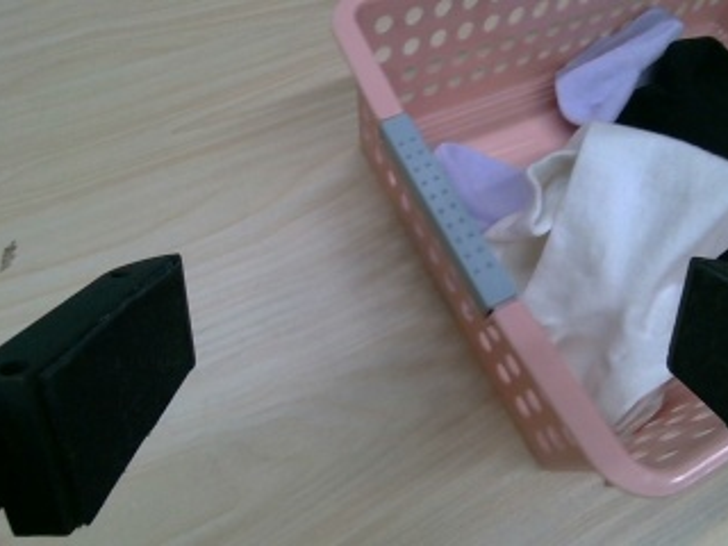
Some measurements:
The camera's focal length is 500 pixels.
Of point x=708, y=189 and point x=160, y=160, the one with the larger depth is point x=160, y=160.
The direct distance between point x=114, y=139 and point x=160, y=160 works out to 0.03 metres.
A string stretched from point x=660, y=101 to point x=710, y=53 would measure 0.06 metres.
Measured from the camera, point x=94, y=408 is 0.07 metres away.
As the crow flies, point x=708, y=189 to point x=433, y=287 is 0.12 metres.
